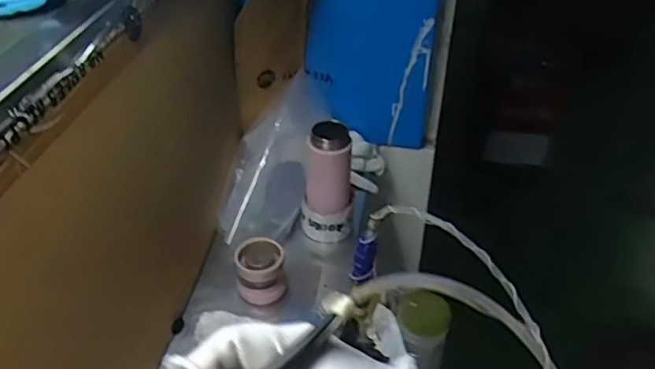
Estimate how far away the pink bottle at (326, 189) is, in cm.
89.8
